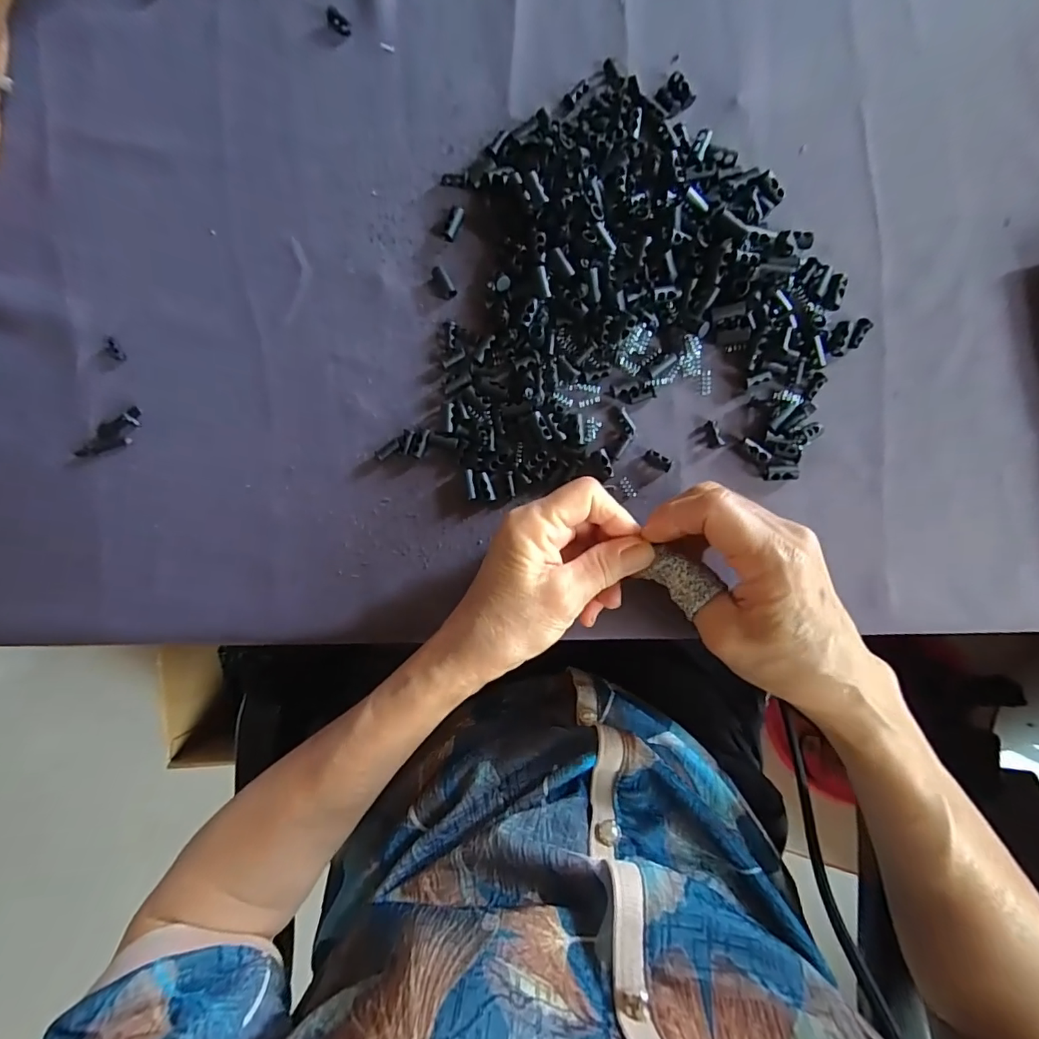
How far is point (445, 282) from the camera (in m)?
0.29
